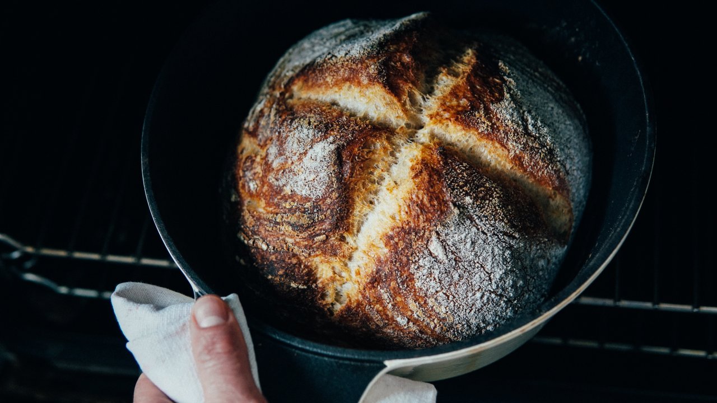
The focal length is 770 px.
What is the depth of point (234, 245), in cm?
46.9
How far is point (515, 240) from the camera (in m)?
0.428
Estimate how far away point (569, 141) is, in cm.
46.6
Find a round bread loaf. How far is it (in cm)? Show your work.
Position in the image: (410, 179)
Endpoints: (238, 179), (588, 182)
Span in the image = √((588 - 238)² + (182 - 179)²) = 350 px
True span ≈ 20.0 cm
Distance from the camera = focal length · true span / span in the image = 770 · 20.0 / 350 = 44.0 cm
